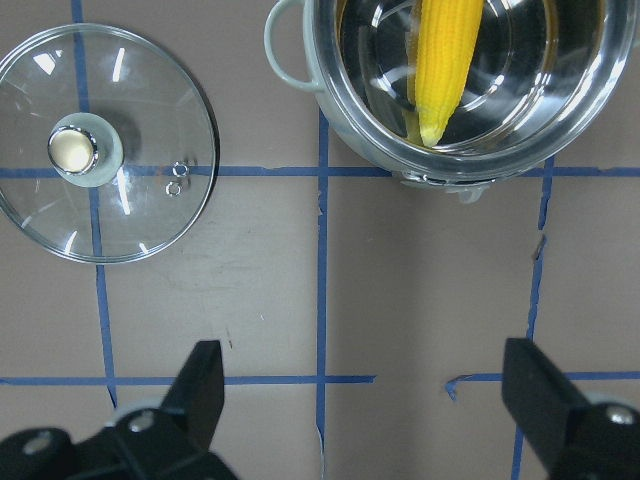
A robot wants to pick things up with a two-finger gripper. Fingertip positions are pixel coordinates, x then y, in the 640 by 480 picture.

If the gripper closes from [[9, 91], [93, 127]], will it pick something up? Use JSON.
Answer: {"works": false, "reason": "finger_hits_object"}

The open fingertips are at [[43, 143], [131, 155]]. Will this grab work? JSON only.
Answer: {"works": true}

